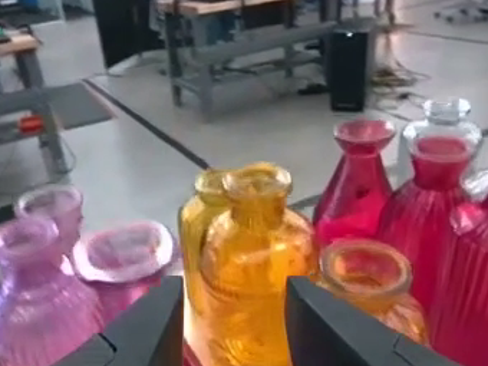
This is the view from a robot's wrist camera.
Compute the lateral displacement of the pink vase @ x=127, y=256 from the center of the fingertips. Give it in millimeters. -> left: 33 mm
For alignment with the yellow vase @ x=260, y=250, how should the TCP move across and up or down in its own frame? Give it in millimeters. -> right: 20 mm / down: 38 mm
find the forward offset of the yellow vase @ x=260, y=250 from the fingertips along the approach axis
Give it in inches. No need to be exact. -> 4 in
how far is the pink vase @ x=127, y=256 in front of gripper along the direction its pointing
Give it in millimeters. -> 40 mm
